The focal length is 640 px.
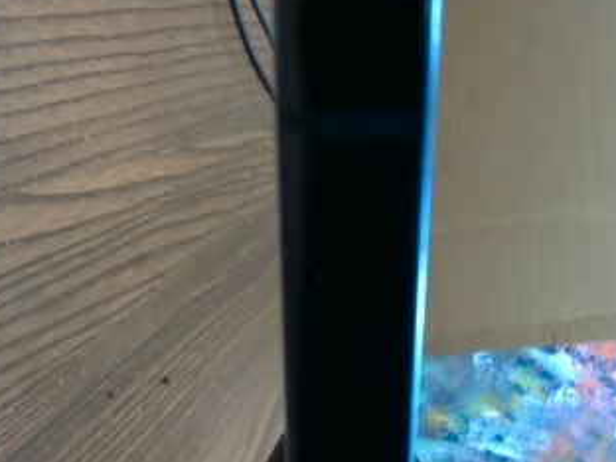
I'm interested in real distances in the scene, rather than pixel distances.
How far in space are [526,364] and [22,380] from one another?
1005 mm

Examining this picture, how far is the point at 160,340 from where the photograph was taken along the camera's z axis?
0.286 metres

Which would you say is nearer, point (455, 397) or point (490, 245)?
point (490, 245)

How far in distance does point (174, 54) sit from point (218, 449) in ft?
0.664

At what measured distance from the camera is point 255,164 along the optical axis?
43.4cm

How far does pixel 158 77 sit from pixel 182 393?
150mm

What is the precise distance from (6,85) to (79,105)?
3.9 cm

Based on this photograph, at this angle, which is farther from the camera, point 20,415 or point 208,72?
point 208,72

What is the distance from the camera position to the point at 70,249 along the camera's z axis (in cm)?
23.4

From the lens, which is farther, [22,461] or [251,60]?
[251,60]

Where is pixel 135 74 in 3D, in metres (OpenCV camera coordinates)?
(-0.076, -0.070, 0.294)

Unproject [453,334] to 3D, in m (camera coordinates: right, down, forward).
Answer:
(0.249, 0.177, 1.080)

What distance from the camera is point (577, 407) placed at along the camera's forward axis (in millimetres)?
1077

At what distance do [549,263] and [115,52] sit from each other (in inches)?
34.79

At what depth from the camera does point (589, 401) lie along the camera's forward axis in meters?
1.070

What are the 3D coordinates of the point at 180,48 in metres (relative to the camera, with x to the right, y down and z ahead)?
(-0.066, -0.096, 0.344)

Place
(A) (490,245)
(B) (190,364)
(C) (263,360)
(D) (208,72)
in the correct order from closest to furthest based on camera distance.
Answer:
(B) (190,364) < (D) (208,72) < (C) (263,360) < (A) (490,245)

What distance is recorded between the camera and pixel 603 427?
1078 mm

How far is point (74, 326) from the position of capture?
0.229m

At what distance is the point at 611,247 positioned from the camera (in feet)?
3.247

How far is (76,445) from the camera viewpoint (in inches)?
8.72

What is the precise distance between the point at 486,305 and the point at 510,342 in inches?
3.18

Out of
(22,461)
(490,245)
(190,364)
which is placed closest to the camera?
(22,461)
